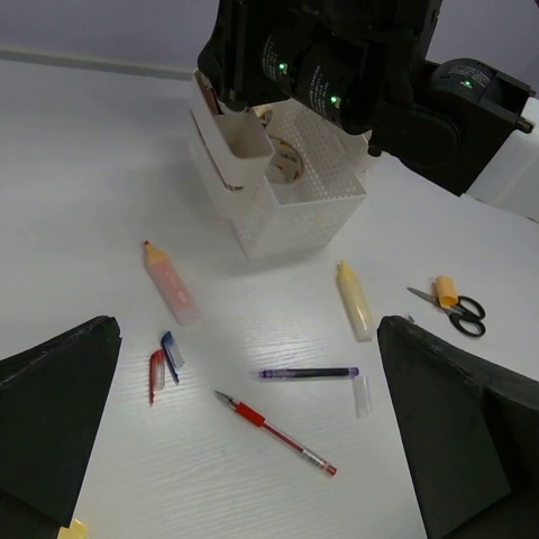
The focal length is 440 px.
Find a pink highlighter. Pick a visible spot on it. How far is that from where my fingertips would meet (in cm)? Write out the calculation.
Where the fingertips would meet: at (247, 323), depth: about 14.9 cm
Pink highlighter: at (180, 302), depth: about 43.9 cm
Ahead = object depth - fingertip depth = 43.9 - 14.9 = 29.0 cm
Right of the fingertips: about -7.9 cm
Down from the fingertips: about 1.1 cm
Total distance = sqrt(ahead^2 + right^2 + down^2) = sqrt(29.0^2 + (-7.9)^2 + 1.1^2) = 30.1 cm
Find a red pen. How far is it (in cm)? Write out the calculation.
Position in the image: (255, 418)
Opposite edges: (214, 391), (335, 472)
Span in the image = sqrt((335 - 214)^2 + (472 - 391)^2) = 146 px
Actual span: about 13.6 cm
Distance from the camera = focal length * actual span / span in the image = 440 * 13.6 / 146 = 41.0 cm
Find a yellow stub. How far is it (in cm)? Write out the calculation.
Position in the image: (447, 297)
Opposite edges: (441, 276), (450, 306)
Span in the image = sqrt((450 - 441)^2 + (306 - 276)^2) = 31 px
Actual span: about 4.1 cm
Distance from the camera = focal length * actual span / span in the image = 440 * 4.1 / 31 = 58.2 cm
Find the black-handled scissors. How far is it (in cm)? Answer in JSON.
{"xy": [467, 314], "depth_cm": 58.0}
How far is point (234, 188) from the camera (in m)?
0.438
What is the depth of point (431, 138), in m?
0.269
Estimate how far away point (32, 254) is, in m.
0.422
